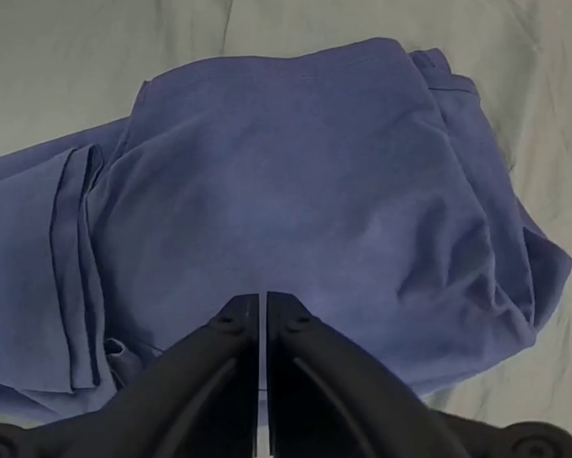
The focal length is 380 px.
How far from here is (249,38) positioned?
238mm

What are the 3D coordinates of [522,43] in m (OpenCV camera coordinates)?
(0.173, -0.121, 0.219)

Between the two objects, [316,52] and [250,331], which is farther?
[316,52]

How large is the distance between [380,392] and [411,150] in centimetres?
13.6

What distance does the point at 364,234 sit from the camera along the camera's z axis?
0.17 metres

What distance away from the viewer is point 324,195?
0.18 meters

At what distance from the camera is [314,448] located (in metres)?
0.08

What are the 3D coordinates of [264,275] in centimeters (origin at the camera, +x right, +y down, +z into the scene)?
(-0.9, 2.0, 16.4)

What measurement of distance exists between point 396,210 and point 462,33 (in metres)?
0.15

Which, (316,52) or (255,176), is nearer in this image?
(255,176)

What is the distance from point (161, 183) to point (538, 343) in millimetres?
204

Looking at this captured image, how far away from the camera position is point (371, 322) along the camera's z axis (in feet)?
0.53

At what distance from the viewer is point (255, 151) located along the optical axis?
182mm

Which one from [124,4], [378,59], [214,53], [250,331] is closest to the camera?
[250,331]

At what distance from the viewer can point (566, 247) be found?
0.17 metres

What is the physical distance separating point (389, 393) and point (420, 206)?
0.12 m

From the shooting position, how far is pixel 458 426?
6.5 cm

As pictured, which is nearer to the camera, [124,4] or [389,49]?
[389,49]

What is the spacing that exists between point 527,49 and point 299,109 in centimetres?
17.7

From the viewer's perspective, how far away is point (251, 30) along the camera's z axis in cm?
24.1

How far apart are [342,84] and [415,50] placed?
0.07 metres

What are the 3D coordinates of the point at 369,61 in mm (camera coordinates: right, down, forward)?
(50, -95, 204)

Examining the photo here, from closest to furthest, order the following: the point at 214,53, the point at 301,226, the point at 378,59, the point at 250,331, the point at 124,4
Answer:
the point at 250,331 → the point at 301,226 → the point at 378,59 → the point at 214,53 → the point at 124,4
